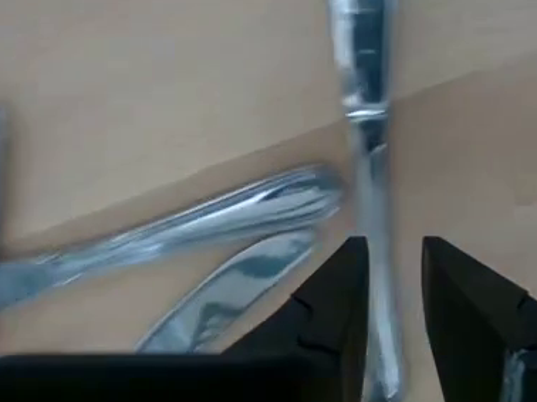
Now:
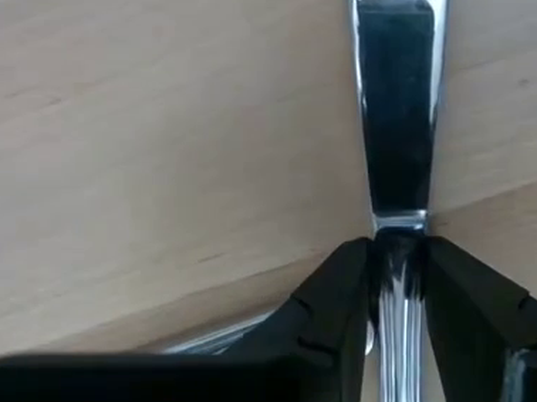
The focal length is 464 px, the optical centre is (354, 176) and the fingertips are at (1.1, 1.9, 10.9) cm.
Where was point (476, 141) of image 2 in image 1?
[417, 47]
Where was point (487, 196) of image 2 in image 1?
[427, 87]
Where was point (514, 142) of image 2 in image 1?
[443, 47]
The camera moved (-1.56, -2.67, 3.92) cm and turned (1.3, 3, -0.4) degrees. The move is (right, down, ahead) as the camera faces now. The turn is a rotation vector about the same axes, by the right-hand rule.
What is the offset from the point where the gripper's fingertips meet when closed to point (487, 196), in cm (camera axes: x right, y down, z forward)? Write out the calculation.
Match in image 1: (427, 87)
Lens distortion: small
Without the rotation = (427, 87) rotated by (-1.3, -3, 0.4) degrees = (403, 99)
Parallax in y = 99 - 196 = -97 px
Pixels from centre = 99 - 176 = -77 px
Depth = (focal length × move down - pixels from centre × move ahead) / parallax = (464 × (-2.67) - (-77) × 3.92) / (-97) = (-1238.88 - (-301.84)) / (-97) = -937.04 / (-97) = 9.7 cm
Right of the camera = (x - centre x) × depth / focal length = (487 - 354) × 9.7 / 464 = 2.8 cm
Down from the camera = (y - centre y) × depth / focal length = (196 - 176) × 9.7 / 464 = 0.4 cm
Offset = (right, down, depth) - fingertips = (2.8, 0.4, 9.7) - (1.1, 1.9, 10.9) = (1.7, -1.5, -1.2) cm
Is that point where the fingertips would close? maybe
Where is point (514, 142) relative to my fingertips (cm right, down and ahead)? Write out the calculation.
Match in image 1: (443, 47)
Lens distortion: small
Without the rotation = (443, 47) rotated by (-1.3, -3, 0.4) degrees = (418, 60)
Parallax in x = 418 - 514 = -96 px
Pixels from centre = 418 - 354 = 64 px
Depth = (focal length × move right - pixels from centre × move ahead) / parallax = (464 × (-1.56) - 64 × 3.92) / (-96) = (-723.84 - 250.88) / (-96) = -974.72 / (-96) = 10.2 cm
Right of the camera = (x - centre x) × depth / focal length = (514 - 354) × 10.2 / 464 = 3.5 cm
Down from the camera = (y - centre y) × depth / focal length = (142 - 176) × 10.2 / 464 = -0.7 cm
Offset = (right, down, depth) - fingertips = (3.5, -0.7, 10.2) - (1.1, 1.9, 10.9) = (2.4, -2.6, -0.7) cm
Is that point where the fingertips would close? no
